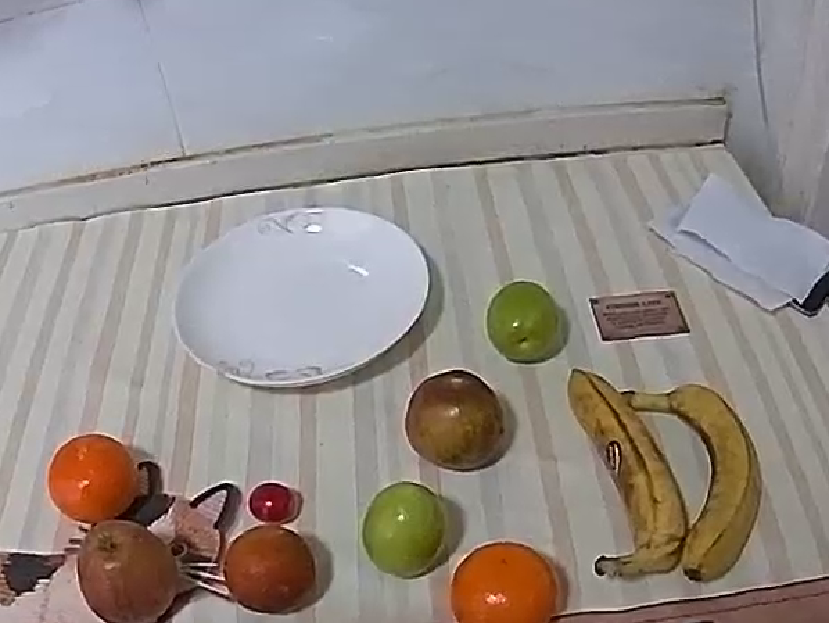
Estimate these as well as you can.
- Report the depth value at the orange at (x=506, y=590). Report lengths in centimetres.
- The depth is 46.8 centimetres.
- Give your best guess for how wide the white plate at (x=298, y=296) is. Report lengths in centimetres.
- Around 20.6 centimetres, I'd say.
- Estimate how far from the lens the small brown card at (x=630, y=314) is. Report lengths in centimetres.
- About 64.5 centimetres from the camera.
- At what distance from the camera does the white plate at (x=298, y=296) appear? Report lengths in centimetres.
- Its depth is about 71.4 centimetres.
